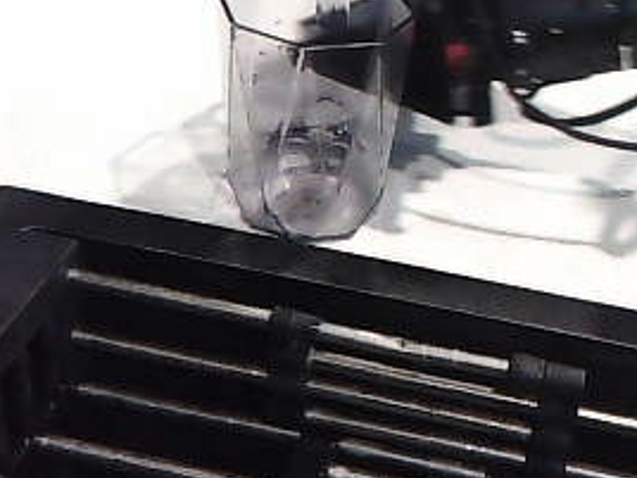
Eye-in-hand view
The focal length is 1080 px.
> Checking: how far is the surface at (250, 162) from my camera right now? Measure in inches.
18.6 inches
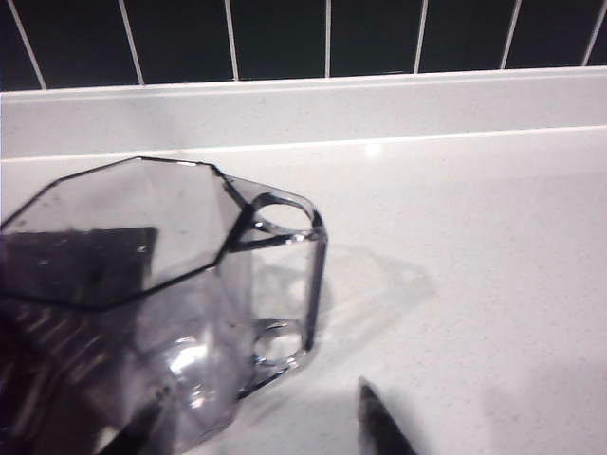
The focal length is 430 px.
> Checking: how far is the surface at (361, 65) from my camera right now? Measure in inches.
14.5 inches
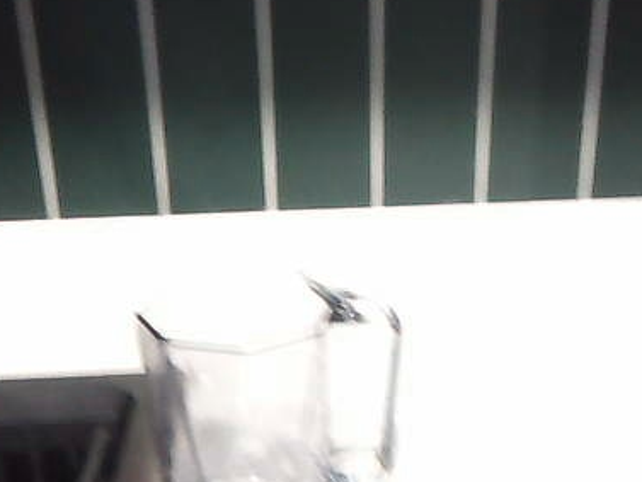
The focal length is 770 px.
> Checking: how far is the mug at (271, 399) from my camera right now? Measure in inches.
11.5 inches
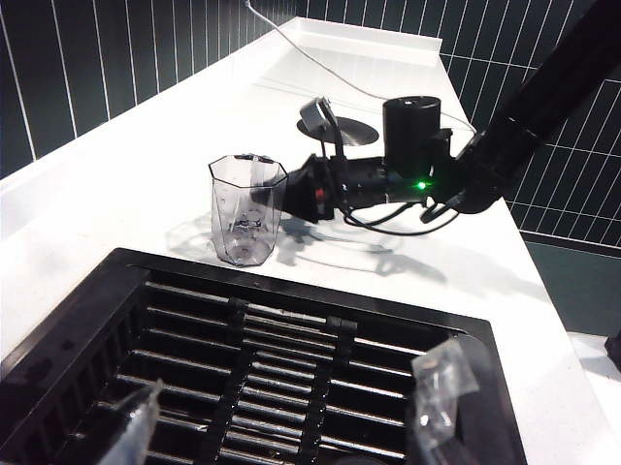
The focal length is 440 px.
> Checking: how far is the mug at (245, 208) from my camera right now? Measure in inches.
17.3 inches
